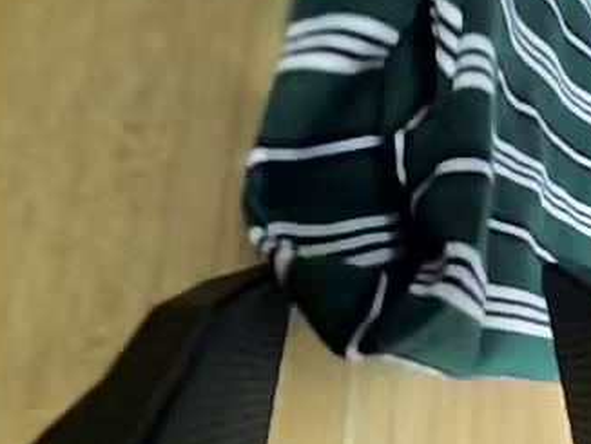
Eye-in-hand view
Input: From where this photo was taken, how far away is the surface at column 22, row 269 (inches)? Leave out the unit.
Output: 3.7
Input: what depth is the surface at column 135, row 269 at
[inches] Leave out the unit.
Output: 4.0
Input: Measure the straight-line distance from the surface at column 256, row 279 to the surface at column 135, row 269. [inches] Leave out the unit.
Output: 0.9
